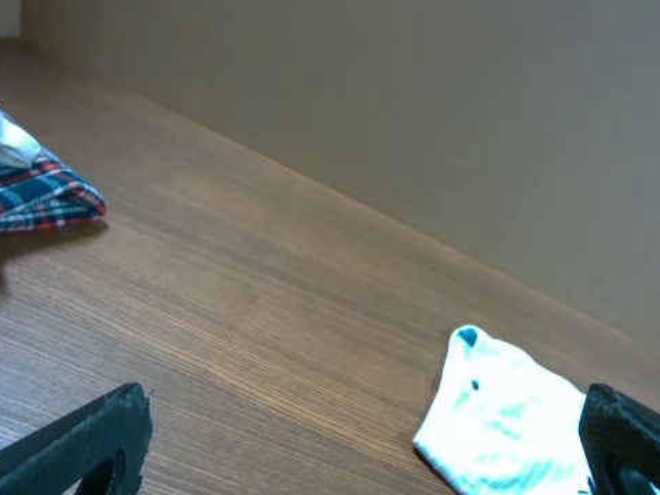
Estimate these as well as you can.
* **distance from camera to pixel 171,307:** 13.3 inches
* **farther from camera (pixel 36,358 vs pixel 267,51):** pixel 267,51
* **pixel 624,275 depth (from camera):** 22.8 inches
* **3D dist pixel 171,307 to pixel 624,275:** 22.6 inches
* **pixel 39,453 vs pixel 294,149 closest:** pixel 39,453
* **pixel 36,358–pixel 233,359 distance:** 4.4 inches
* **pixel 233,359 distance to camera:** 12.5 inches
